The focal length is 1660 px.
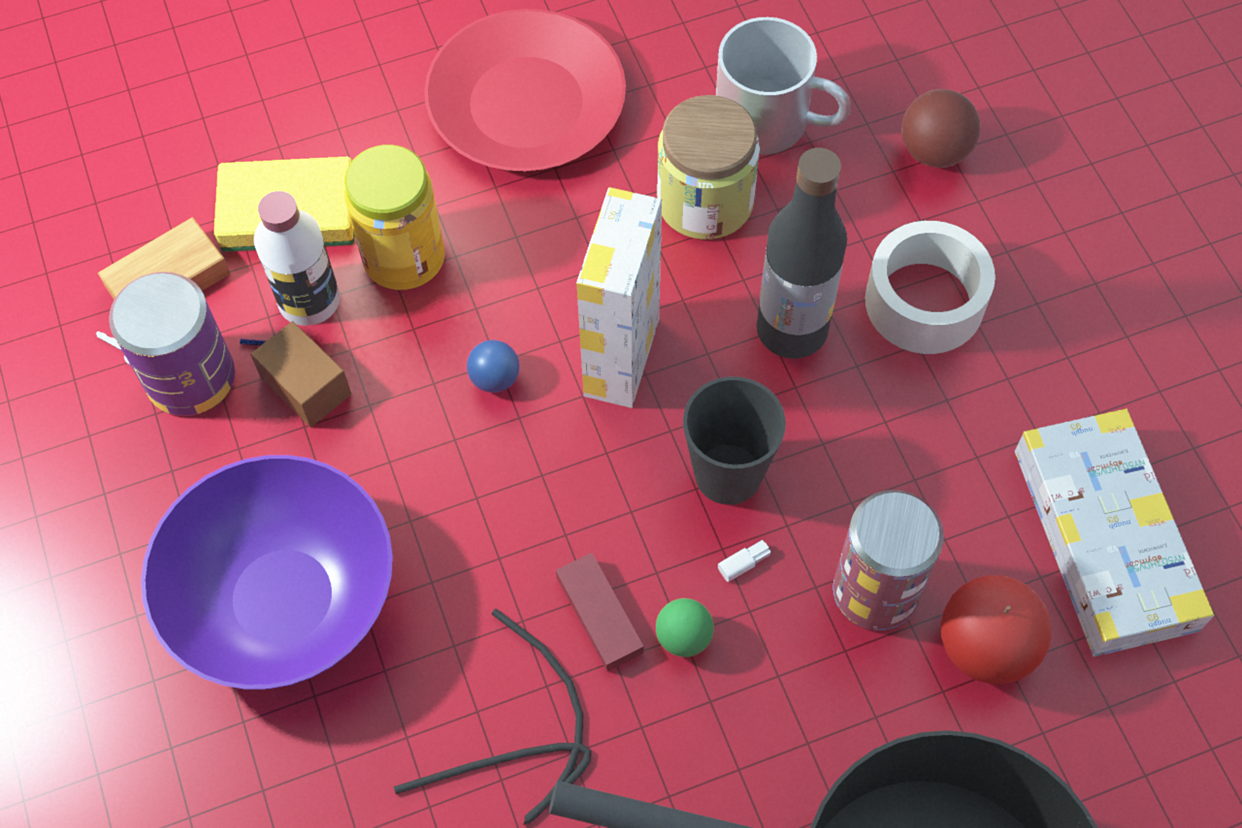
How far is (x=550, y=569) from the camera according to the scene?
128.6 centimetres

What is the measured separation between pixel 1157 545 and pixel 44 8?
109.2cm

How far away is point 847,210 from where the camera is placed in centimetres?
143.3

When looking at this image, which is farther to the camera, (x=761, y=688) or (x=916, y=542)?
(x=761, y=688)

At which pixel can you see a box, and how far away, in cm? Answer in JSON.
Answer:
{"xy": [1112, 532], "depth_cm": 125.5}

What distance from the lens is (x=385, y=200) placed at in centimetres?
129.9

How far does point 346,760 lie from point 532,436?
29.4 cm

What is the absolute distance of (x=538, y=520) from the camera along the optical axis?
130.5cm

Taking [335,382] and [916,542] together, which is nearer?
[916,542]

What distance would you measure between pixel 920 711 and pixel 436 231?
54.2 cm

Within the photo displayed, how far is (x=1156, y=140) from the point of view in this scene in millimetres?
1463

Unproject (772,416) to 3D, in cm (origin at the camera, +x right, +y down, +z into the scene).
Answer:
(11.5, 0.2, 125.9)

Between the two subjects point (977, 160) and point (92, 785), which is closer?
point (92, 785)

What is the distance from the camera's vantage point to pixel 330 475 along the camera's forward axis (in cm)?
126.2

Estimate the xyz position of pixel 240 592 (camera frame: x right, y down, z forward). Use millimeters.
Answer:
(-293, 138, 1276)

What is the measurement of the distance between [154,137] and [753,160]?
1.761ft

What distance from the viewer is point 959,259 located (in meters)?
1.381

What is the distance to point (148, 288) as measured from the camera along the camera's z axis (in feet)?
4.184

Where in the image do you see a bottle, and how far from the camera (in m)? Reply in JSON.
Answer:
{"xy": [295, 260], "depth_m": 1.300}
